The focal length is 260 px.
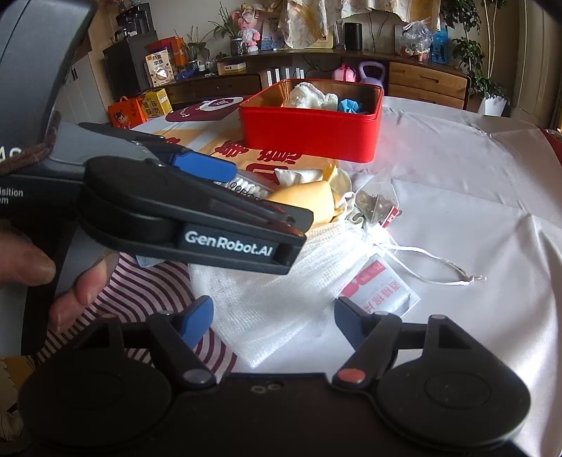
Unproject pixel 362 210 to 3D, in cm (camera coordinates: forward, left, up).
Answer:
(20.1, -6.9, 2.3)

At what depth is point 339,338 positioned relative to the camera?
0.505 feet

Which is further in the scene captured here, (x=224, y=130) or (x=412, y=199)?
(x=224, y=130)

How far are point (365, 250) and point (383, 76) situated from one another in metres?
1.550

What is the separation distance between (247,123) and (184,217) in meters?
0.281

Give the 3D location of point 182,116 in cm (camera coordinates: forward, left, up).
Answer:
(51.1, 20.5, 27.2)

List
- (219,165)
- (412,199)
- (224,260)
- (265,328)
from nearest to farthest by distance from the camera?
(224,260)
(265,328)
(219,165)
(412,199)

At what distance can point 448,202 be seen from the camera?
0.741 ft

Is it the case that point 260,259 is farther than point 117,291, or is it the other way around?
point 117,291

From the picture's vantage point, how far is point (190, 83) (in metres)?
1.674

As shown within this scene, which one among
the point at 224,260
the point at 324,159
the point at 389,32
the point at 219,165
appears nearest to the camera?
the point at 224,260

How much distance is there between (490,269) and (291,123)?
267 millimetres

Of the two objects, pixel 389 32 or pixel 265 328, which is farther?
pixel 389 32

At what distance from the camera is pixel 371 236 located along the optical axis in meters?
0.193

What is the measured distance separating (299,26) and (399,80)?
0.762 m

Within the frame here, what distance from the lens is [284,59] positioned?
58.46 inches

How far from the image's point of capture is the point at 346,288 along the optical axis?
16.8 cm

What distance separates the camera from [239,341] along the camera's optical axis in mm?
152

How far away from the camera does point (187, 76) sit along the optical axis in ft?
5.729

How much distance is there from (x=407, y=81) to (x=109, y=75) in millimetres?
2552

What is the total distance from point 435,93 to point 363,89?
1.256 m

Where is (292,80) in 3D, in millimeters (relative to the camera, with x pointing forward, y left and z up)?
(408, -30, 285)

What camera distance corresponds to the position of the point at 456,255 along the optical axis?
184 millimetres
